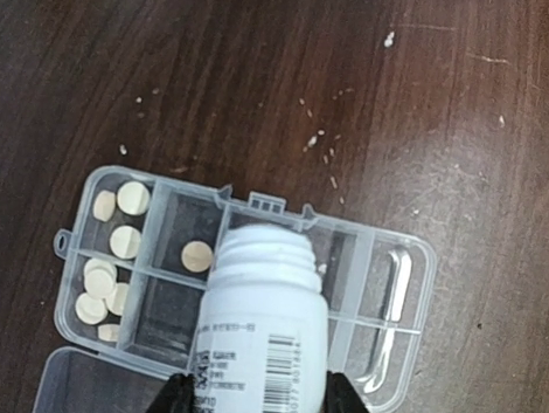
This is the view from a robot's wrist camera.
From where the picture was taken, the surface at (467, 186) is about 155mm away.
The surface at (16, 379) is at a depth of 132mm.
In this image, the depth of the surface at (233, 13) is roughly 159mm.
